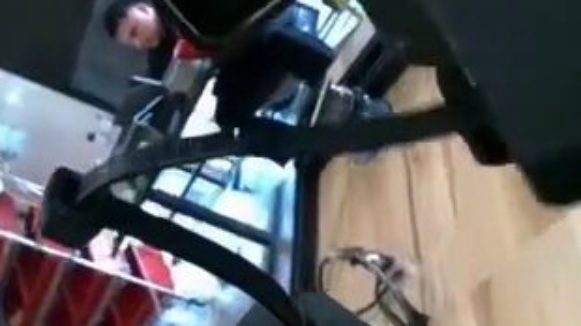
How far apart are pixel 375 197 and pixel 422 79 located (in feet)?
0.35

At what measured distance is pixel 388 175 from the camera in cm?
51.3

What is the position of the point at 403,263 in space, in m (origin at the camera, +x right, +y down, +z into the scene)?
(0.079, 0.072, 0.433)

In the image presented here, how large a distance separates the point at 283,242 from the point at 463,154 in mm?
2140

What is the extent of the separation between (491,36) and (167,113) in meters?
1.98

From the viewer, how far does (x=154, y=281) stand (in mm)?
3107

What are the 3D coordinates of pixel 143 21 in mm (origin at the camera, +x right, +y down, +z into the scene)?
(-553, -525, 2276)

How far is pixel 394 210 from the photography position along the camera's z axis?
0.48 metres

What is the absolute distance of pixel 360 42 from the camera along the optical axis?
0.62 m

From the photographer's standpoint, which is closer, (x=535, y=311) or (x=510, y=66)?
(x=510, y=66)

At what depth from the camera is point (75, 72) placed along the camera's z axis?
2966 mm

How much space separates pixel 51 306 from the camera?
3.15 m

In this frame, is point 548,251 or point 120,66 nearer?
point 548,251

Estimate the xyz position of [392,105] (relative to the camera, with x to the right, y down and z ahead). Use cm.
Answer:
(9.0, -5.0, 55.8)

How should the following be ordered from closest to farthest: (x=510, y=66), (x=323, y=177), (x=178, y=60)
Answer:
(x=510, y=66)
(x=323, y=177)
(x=178, y=60)

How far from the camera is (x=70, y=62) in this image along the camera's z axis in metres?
2.94

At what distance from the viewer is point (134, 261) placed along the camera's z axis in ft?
10.21

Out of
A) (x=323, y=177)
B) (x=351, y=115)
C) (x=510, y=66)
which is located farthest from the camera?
(x=323, y=177)

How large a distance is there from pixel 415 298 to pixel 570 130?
1.179 feet

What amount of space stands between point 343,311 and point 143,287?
316.1 cm

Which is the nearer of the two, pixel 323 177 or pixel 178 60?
pixel 323 177

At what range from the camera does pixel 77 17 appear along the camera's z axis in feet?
9.30

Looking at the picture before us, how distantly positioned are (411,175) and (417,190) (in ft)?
0.06
